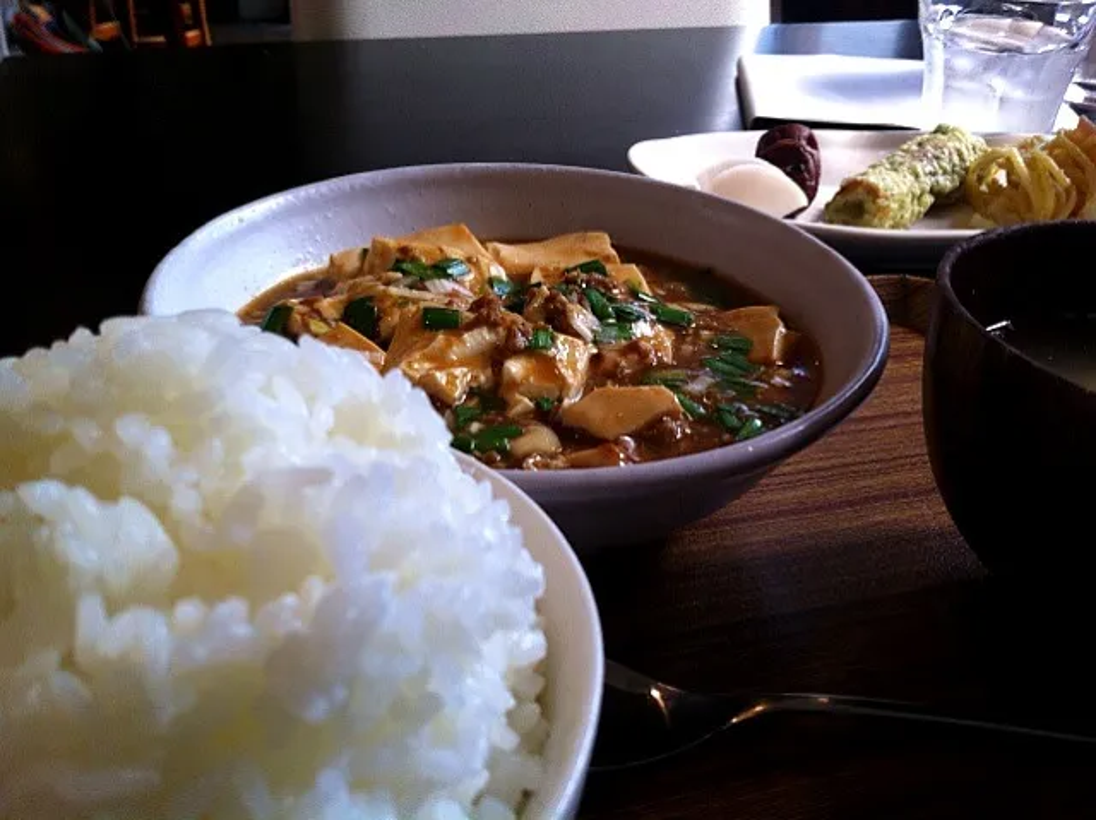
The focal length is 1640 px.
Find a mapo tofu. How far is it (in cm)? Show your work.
Pixel: (559, 343)
Endpoints: (245, 307), (816, 389)
Span in pixels = sqrt((816 - 245)^2 + (389 - 307)^2) = 577 px
True span ≈ 14.9 cm
Depth = focal length * true span / span in pixels = 1640 * 14.9 / 577 = 42.4 cm
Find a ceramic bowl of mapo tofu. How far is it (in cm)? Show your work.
Pixel: (564, 324)
Endpoints: (184, 242), (867, 391)
Span in pixels = sqrt((867 - 184)^2 + (391 - 242)^2) = 699 px
True span ≈ 18.4 cm
Depth = focal length * true span / span in pixels = 1640 * 18.4 / 699 = 43.2 cm
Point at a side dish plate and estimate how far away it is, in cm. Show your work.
Pixel: (834, 168)
Endpoints: (636, 144), (978, 230)
Span in pixels = sqrt((978 - 636)^2 + (230 - 144)^2) = 353 px
True span ≈ 12.7 cm
Depth = focal length * true span / span in pixels = 1640 * 12.7 / 353 = 59.0 cm
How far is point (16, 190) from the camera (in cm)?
57.8
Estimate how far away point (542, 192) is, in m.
0.48
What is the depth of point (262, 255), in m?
0.45
